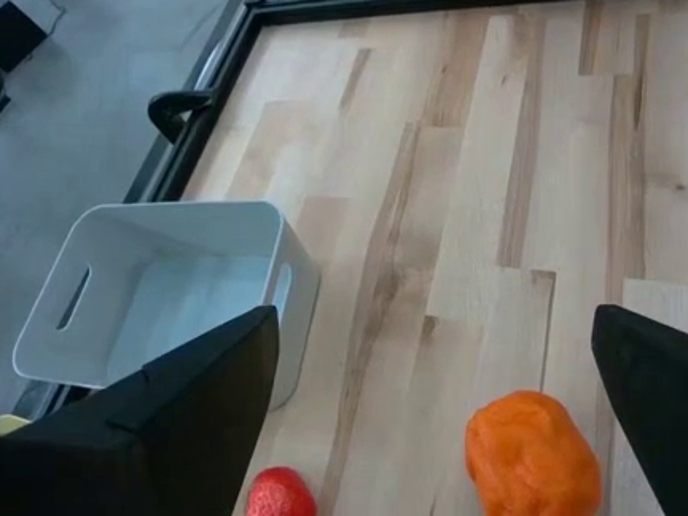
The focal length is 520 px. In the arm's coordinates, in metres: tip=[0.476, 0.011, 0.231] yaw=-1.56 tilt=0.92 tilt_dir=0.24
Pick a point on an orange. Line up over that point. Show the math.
Orange: pixel (531, 459)
Where the gripper would land: (516, 449)
Error right in the image ≈ 0.007 m
Error up in the image ≈ -0.005 m
Image right, in the arm's axes = (cos(yaw), sin(yaw)) = (cos(-1.56), sin(-1.56)) = (0.011, -1.000)
Image up, in the arm's axes = (-sin(yaw), cos(yaw)) = (1.000, 0.011)
Move = error right · image right + error up · image up = 0.007 · (0.011, -1.000) + (-0.005) · (1.000, 0.011) = (-0.005, -0.007) m
Target = tip + move = (0.476, 0.011) + (-0.005, -0.007) = (0.471, 0.004) m
Length of the move = √((-0.005)² + (-0.007)²) = 0.009 m
Lined up already (within 0.02 m)? 0.009 < 0.02, so yes
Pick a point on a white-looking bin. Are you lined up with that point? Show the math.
White-looking bin: pixel (166, 268)
Where the gripper would land: (516, 449)
Error right in the image ≈ -0.294 m
Error up in the image ≈ 0.173 m
Image right, in the arm's axes = (cos(yaw), sin(yaw)) = (cos(-1.56), sin(-1.56)) = (0.011, -1.000)
Image up, in the arm's axes = (-sin(yaw), cos(yaw)) = (1.000, 0.011)
Move = error right · image right + error up · image up = -0.294 · (0.011, -1.000) + 0.173 · (1.000, 0.011) = (0.170, 0.296) m
Target = tip + move = (0.476, 0.011) + (0.170, 0.296) = (0.646, 0.307) m
Length of the move = √(0.170² + 0.296²) = 0.341 m
Lined up (within 0.02 m)? 0.341 ≥ 0.02, so no
